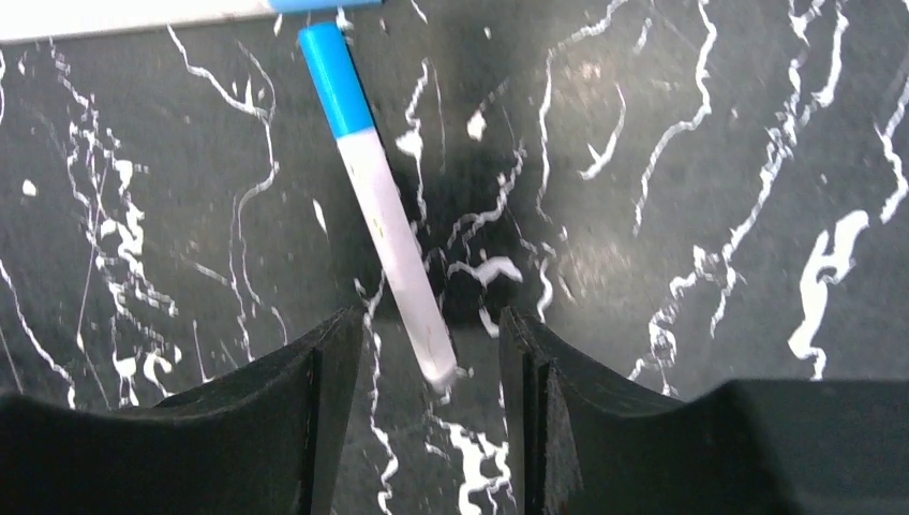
Approach-axis distance from fingertips to the blue cap at pixel (323, 43), please.
=> 4.6cm.
If I wanted my jaws lined up with the blue cap at pixel (323, 43), how far would I slide sideways?
=> Left: 2.7cm.
